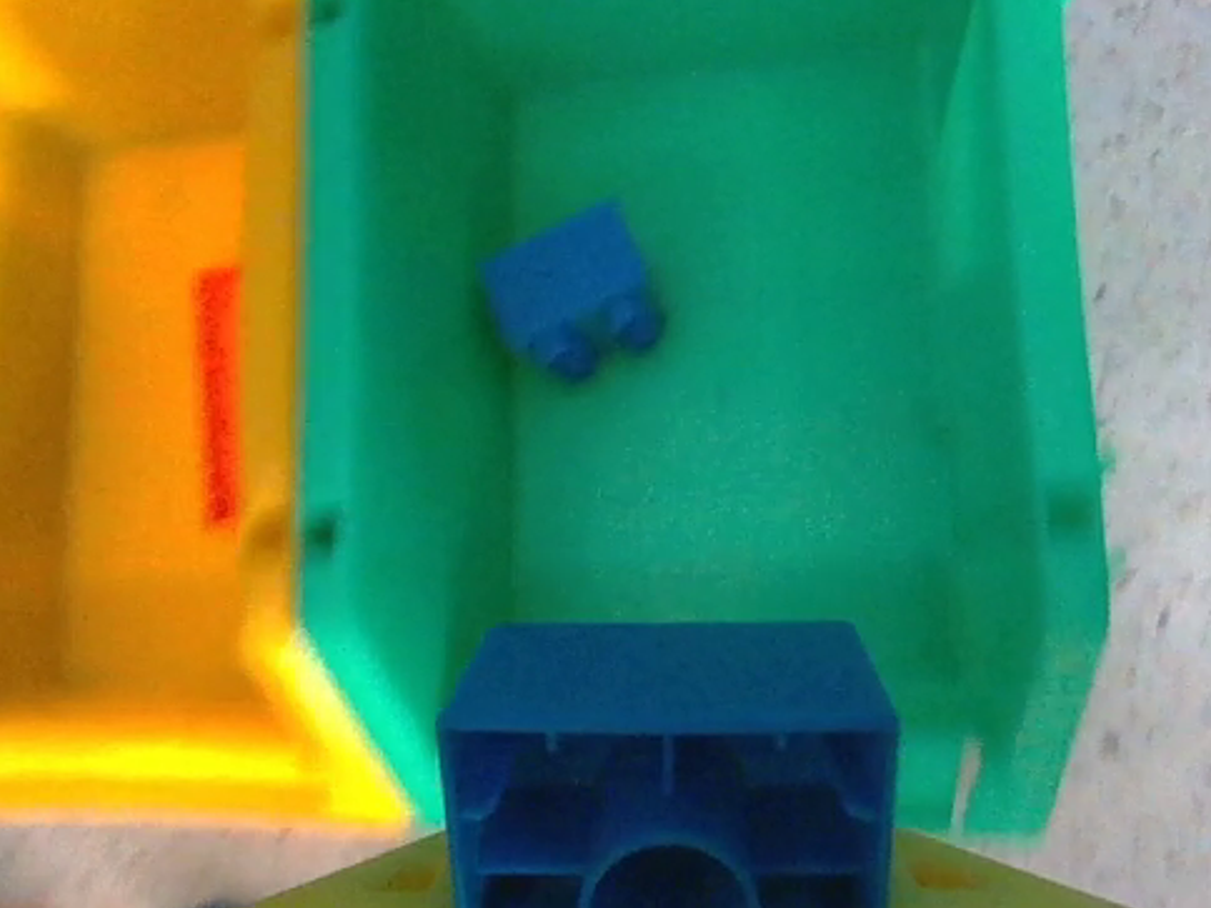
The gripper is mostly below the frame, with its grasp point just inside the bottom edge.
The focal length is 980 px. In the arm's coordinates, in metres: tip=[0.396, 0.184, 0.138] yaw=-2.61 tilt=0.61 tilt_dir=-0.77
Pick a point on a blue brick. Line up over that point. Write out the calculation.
Blue brick: pixel (669, 794)
Going straight down, the gripper lands at: (673, 881)
Gap right in the picture: about 0.005 m
Gap up in the picture: about 0.012 m
Picture right, in the arm's axes = (cos(yaw), sin(yaw)) = (cos(-2.61), sin(-2.61)) = (-0.862, -0.507)
Picture up, in the arm's axes = (-sin(yaw), cos(yaw)) = (0.507, -0.862)
Move = gap right * picture right + gap up * picture up = 0.005 * (-0.862, -0.507) + 0.012 * (0.507, -0.862) = (0.002, -0.013) m
Goal = tip + move = (0.396, 0.184) + (0.002, -0.013) = (0.398, 0.171) m
Length of the move = sqrt(0.002^2 + (-0.013)^2) = 0.013 m
Already lined up (within 0.02 m)? 0.013 < 0.02, so yes
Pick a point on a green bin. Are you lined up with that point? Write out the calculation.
Green bin: pixel (814, 96)
Going straight down, the gripper lands at: (673, 881)
Gap right in the picture: about 0.013 m
Gap up in the picture: about 0.147 m
Picture right, in the arm's axes = (cos(yaw), sin(yaw)) = (cos(-2.61), sin(-2.61)) = (-0.862, -0.507)
Picture up, in the arm's axes = (-sin(yaw), cos(yaw)) = (0.507, -0.862)
Move = gap right * picture right + gap up * picture up = 0.013 * (-0.862, -0.507) + 0.147 * (0.507, -0.862) = (0.063, -0.133) m
Goal = tip + move = (0.396, 0.184) + (0.063, -0.133) = (0.459, 0.051) m
Length of the move = sqrt(0.063^2 + (-0.133)^2) = 0.147 m
Lined up (within 0.02 m)? 0.147 >= 0.02, so no
